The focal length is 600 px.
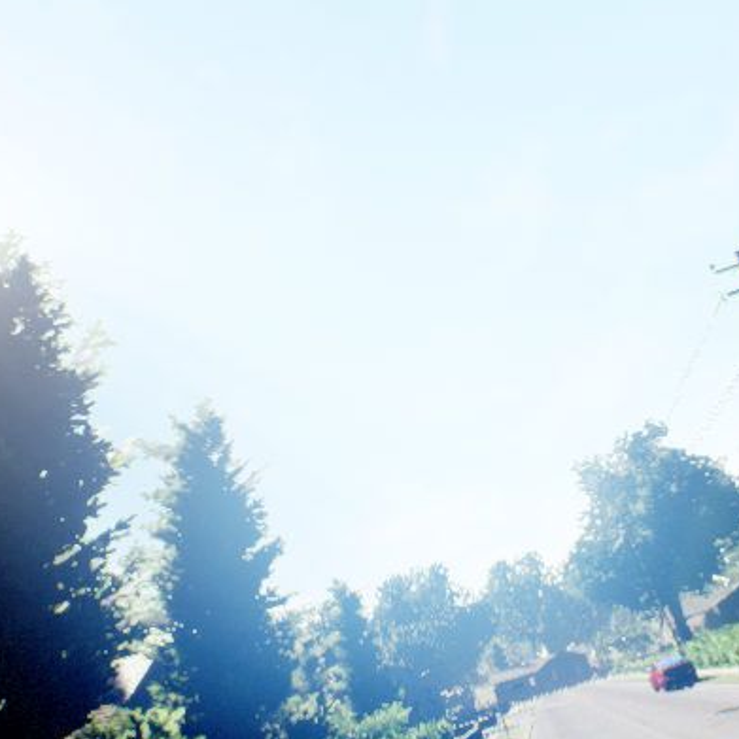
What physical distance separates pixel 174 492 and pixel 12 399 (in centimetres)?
607

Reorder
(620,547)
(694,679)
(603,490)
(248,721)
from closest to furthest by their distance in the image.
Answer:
(248,721) < (694,679) < (620,547) < (603,490)

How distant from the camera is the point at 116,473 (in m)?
9.21

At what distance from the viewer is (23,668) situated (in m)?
6.91

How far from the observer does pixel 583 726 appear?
83.6 ft

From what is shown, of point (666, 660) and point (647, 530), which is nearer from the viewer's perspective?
point (666, 660)

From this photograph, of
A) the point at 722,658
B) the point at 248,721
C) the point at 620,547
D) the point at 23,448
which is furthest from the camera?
the point at 620,547

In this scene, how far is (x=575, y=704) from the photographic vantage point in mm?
44131

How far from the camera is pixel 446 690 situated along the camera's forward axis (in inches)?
2875

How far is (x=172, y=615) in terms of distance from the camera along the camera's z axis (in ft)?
45.2

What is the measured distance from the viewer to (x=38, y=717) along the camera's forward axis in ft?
24.7

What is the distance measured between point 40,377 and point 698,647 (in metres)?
42.8

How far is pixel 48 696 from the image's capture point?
23.8 feet

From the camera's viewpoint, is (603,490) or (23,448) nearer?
(23,448)

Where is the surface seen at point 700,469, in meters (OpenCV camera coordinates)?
(35.52, 10.90, 60.64)

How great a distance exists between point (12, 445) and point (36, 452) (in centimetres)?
62

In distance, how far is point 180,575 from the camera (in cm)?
1333

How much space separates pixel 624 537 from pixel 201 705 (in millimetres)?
56325

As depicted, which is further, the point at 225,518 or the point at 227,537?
the point at 225,518

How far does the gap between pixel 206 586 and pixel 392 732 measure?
670 inches

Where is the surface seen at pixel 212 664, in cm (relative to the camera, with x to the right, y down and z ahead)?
(-325, 632, 1284)

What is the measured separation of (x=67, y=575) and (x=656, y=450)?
218 feet

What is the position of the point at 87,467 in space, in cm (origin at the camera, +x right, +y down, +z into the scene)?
(-386, 143, 882)
